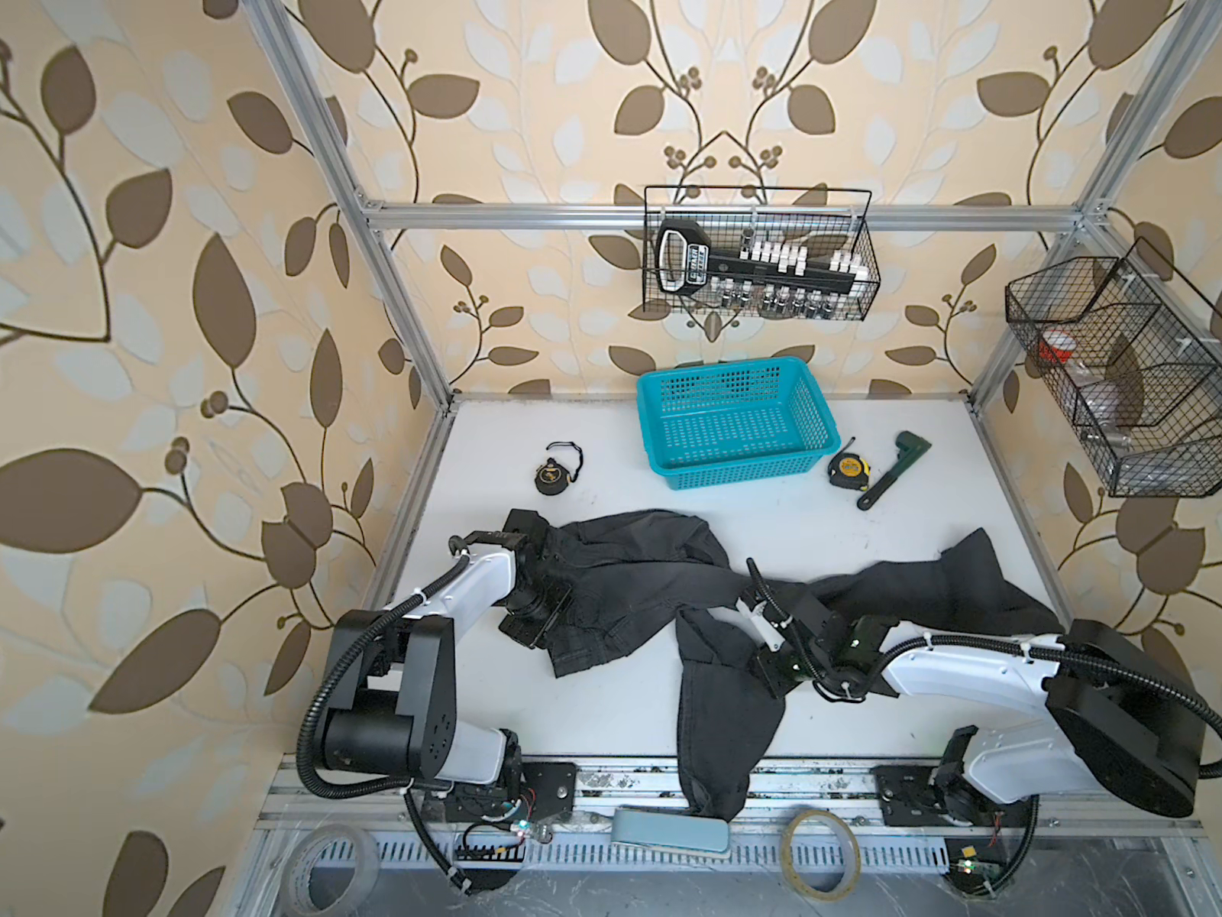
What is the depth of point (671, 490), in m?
1.068
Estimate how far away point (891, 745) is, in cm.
80.4
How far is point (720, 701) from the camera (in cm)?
80.9
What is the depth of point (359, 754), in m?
0.435
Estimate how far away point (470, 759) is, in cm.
58.2
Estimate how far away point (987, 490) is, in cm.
108.1
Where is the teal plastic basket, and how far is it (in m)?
(737, 422), 1.192 m
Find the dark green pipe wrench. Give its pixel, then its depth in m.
(911, 447), 1.125 m
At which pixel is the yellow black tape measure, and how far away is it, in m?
(848, 470), 1.069 m
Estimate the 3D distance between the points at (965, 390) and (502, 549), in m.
1.082
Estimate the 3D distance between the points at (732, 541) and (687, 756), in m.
0.364
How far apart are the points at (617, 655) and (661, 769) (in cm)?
16.9
